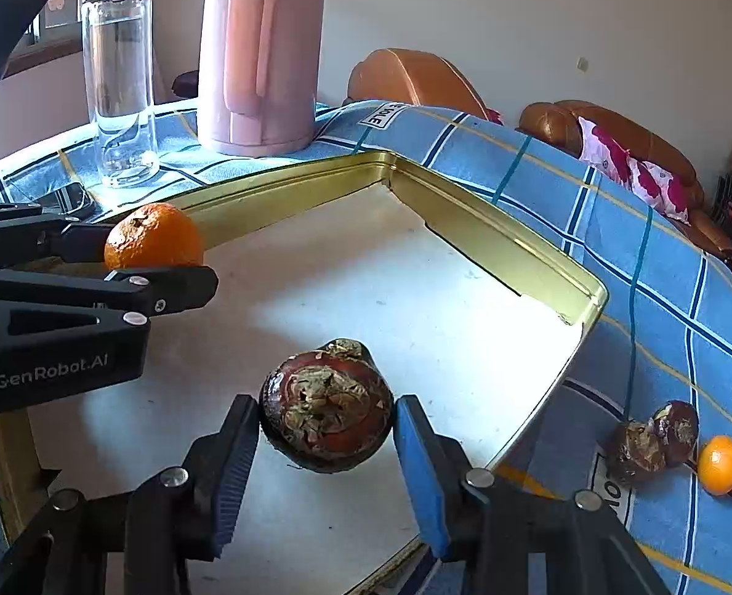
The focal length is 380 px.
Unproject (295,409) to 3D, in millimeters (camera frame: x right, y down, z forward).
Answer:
(-20, 33, 107)

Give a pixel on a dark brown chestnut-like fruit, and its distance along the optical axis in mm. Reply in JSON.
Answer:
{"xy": [325, 404], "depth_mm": 107}

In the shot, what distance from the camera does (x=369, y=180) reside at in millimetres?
288

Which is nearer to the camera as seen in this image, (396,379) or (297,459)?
(297,459)

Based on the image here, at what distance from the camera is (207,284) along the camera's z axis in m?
0.15

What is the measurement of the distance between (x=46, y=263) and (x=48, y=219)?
2.3cm

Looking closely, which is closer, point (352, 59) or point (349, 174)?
point (349, 174)

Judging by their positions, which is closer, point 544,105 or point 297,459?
point 297,459

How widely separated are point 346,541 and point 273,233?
18.9 centimetres

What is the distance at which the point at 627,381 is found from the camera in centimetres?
20.6

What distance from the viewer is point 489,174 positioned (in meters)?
0.34

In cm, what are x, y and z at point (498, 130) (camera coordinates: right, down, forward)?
(15.1, -18.3, 37.2)

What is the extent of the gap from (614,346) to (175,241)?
275 mm

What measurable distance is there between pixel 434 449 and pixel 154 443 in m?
0.11

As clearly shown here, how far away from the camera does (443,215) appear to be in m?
0.27

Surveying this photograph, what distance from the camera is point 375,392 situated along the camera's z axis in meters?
0.11

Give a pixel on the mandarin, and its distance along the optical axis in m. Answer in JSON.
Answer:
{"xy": [153, 244], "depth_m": 0.133}

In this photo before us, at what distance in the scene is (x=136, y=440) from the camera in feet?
0.41

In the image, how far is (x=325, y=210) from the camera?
267 mm
